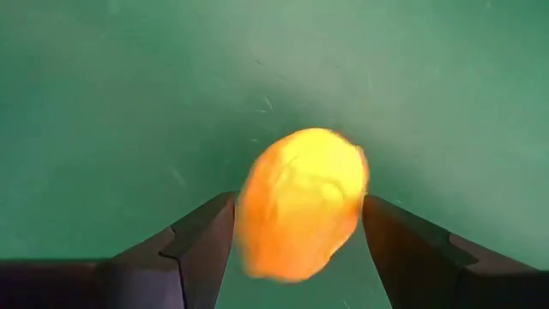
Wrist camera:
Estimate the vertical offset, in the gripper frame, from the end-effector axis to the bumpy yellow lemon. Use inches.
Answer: It's 0.2 inches up.
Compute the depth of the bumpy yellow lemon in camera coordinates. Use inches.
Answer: Around 4.3 inches.
